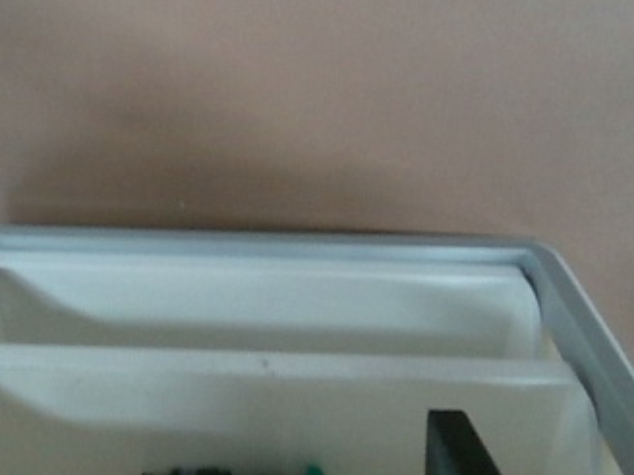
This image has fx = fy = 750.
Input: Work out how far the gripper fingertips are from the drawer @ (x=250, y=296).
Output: 18.6 cm
